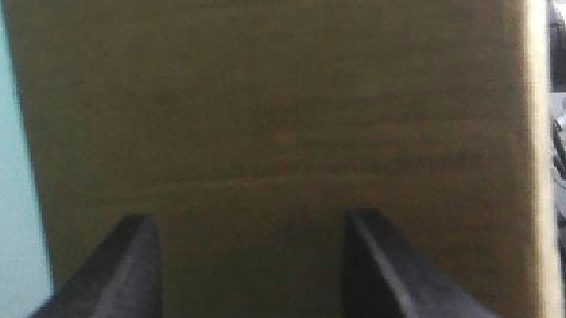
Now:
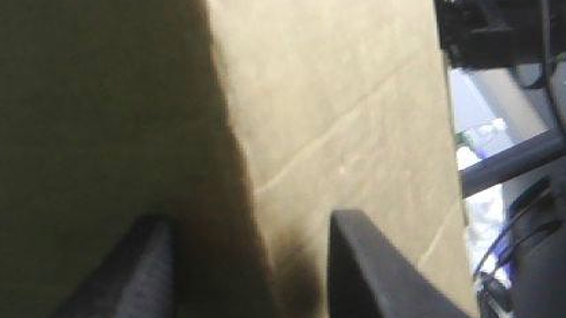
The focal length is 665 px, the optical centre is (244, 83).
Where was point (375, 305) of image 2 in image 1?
on the gripper
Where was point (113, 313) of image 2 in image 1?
on the gripper
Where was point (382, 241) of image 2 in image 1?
on the gripper
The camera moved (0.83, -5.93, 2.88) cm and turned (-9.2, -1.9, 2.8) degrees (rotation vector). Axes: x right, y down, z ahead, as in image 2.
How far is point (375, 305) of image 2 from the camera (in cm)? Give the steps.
Match in image 1: it moves with the camera, so can't triangulate
Depth by eye ~ 8.5 cm
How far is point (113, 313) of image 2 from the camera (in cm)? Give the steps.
Match in image 1: it moves with the camera, so can't triangulate
Depth by eye ~ 8.3 cm
